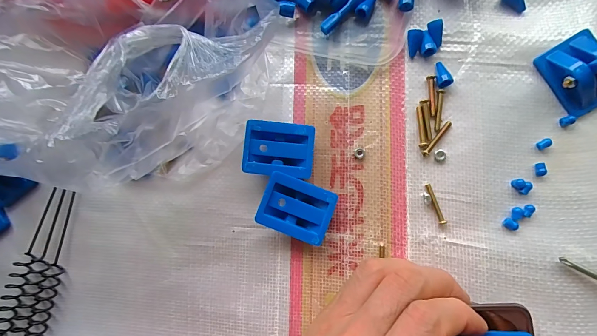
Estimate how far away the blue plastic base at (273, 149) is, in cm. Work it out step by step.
Edges: (243, 145), (313, 153)
Physical size ≈ 4.6 cm
Apparent size = √((313 - 243)² + (153 - 145)²) = 70 px
Focal length ≈ 310 px
Depth = focal length × physical size / apparent size = 310 × 4.6 / 70 = 20.4 cm
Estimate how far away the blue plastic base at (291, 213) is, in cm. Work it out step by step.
Edges: (262, 195), (330, 220)
Physical size ≈ 4.7 cm
Apparent size = √((330 - 262)² + (220 - 195)²) = 72 px
Depth = focal length × physical size / apparent size = 310 × 4.7 / 72 = 20.2 cm
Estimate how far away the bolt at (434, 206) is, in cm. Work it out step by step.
Edges: (426, 184), (443, 224)
Physical size ≈ 2.8 cm
Apparent size = √((443 - 426)² + (224 - 184)²) = 43 px
Depth = focal length × physical size / apparent size = 310 × 2.8 / 43 = 20.2 cm
